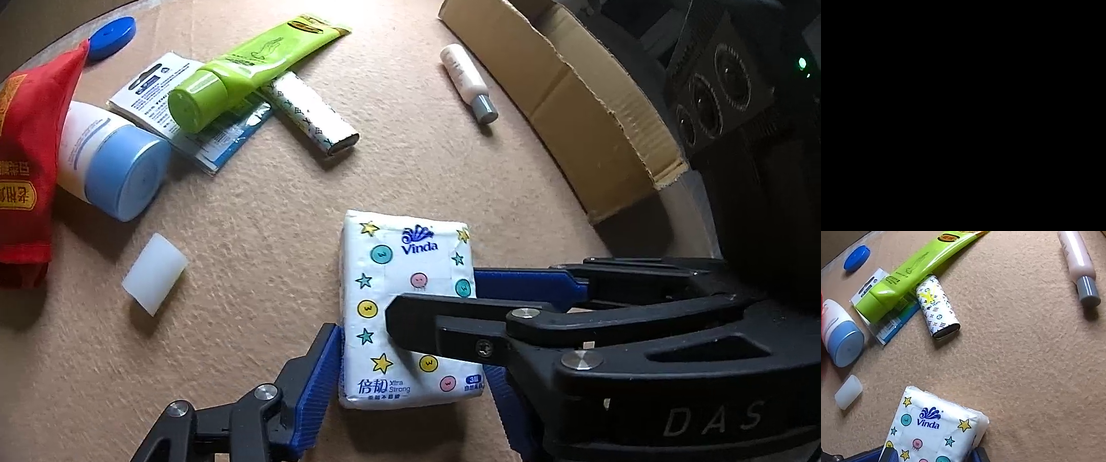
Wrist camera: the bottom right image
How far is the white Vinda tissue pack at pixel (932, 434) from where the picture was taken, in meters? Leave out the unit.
0.107
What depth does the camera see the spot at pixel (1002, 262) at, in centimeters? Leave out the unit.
17.6
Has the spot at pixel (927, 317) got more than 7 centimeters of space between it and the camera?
Yes
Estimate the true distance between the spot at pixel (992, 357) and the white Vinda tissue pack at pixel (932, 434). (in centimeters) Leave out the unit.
6.6
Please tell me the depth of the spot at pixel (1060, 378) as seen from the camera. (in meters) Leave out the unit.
0.122
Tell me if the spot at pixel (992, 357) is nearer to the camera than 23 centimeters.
Yes
